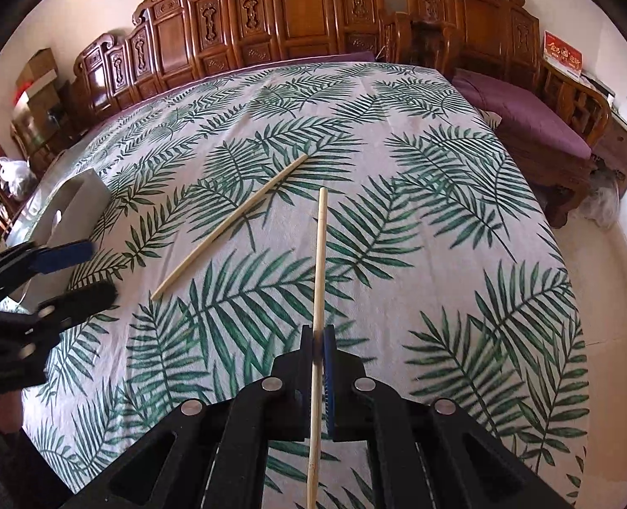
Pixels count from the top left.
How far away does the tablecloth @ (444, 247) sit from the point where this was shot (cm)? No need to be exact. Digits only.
17
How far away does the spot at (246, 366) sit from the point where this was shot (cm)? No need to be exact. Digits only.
14
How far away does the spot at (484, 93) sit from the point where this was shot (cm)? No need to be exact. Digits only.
53
